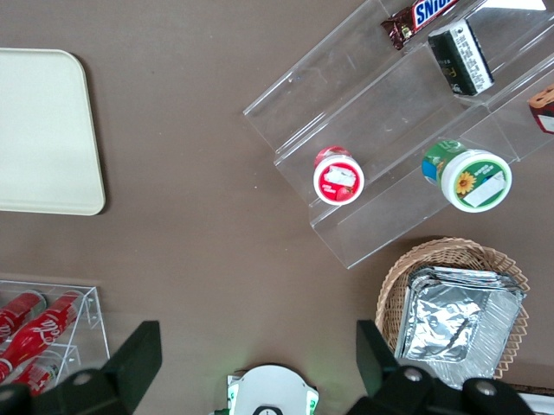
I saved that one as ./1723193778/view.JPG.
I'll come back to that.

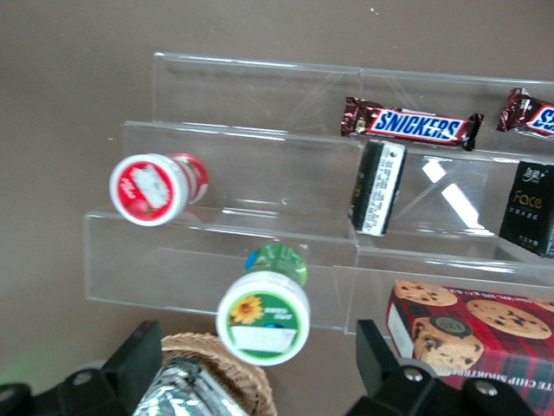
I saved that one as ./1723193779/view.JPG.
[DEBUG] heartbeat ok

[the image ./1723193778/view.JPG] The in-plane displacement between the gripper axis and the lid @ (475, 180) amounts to 18.1 cm to the right and 6.0 cm up.
